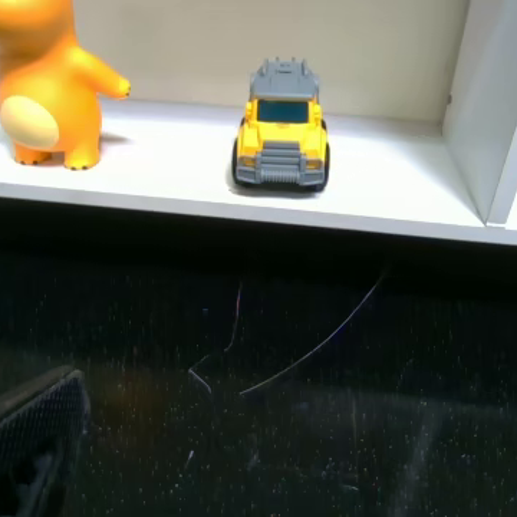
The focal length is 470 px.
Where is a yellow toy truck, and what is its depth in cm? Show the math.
Location: (280, 144)
Endpoints: (241, 121), (324, 126)
Size in the image = √((324 − 241)² + (126 − 121)²) = 83 px
True size ≈ 5.3 cm
Depth = focal length × true size / size in the image = 470 × 5.3 / 83 = 30.0 cm
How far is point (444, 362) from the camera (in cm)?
31.8
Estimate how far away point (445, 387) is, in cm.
30.1
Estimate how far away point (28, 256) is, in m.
0.40
